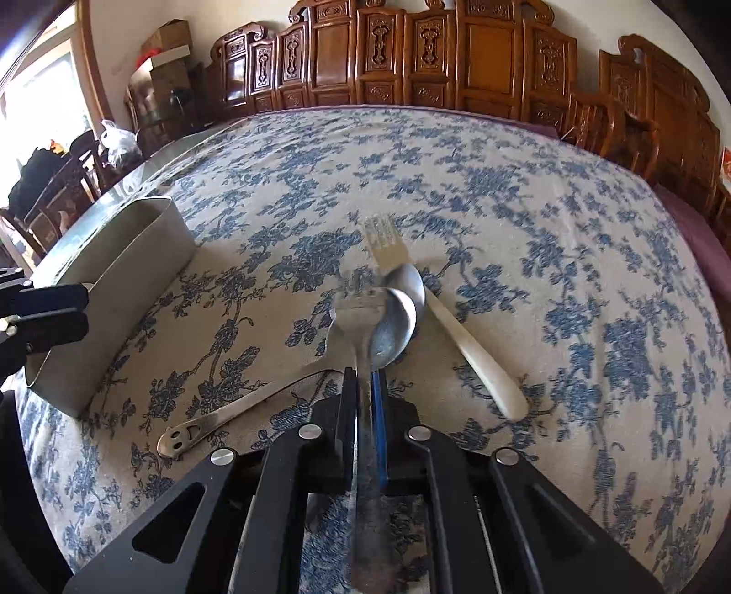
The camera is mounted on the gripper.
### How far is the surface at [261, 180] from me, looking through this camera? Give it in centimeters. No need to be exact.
29 cm

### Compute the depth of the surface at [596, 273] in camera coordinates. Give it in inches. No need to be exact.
6 in

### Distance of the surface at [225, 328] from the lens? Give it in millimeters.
164 mm

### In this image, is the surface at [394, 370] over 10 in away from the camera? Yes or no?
no

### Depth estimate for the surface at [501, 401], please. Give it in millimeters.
114 mm

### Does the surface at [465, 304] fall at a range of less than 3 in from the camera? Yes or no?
no

